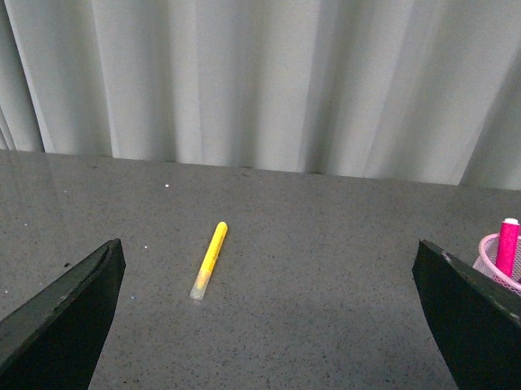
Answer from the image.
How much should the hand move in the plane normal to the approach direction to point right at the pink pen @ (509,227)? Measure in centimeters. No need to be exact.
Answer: To center the pink pen @ (509,227) on the tool axis, the gripper moves 28 centimeters to the right and 16 centimeters down.
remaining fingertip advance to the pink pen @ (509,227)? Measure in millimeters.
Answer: Only counting the approach direction, the pink pen @ (509,227) is forward of the fingertip plane by 221 millimeters.
